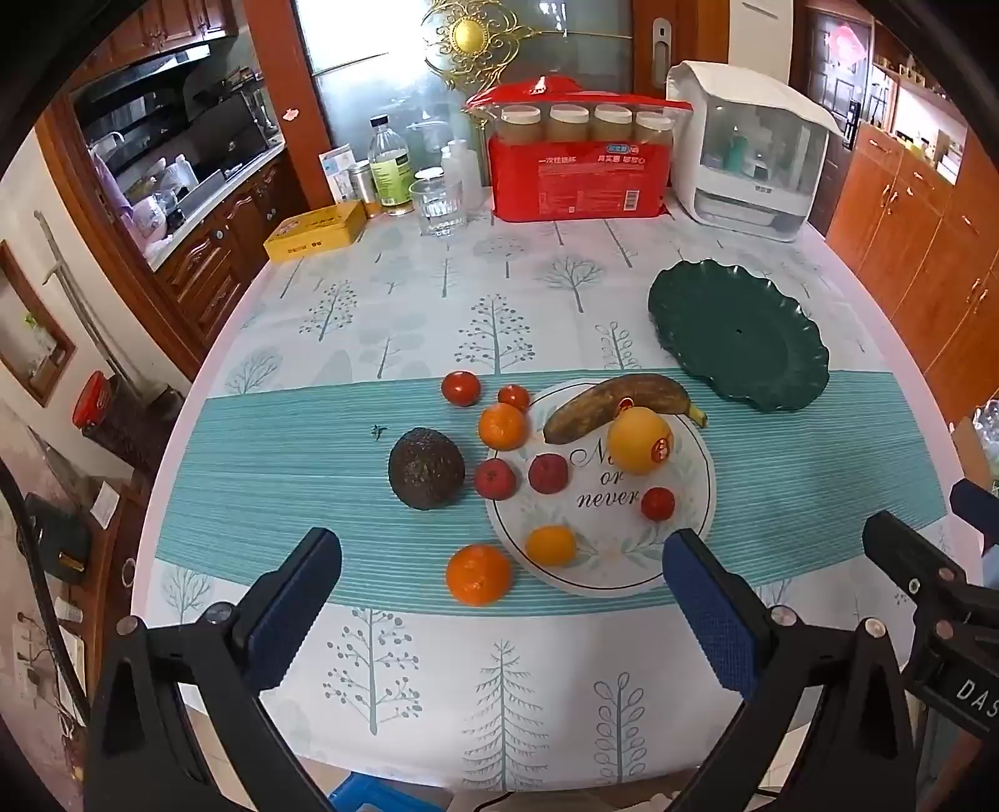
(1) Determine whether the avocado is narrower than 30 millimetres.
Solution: No.
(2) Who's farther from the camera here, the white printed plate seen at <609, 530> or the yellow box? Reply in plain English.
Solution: For the white printed plate seen at <609, 530> versus the yellow box, the deeper object is the yellow box.
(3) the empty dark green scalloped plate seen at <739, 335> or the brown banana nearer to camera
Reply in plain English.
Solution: Comparing the empty dark green scalloped plate seen at <739, 335> with the brown banana, the nearer to the camera is the brown banana.
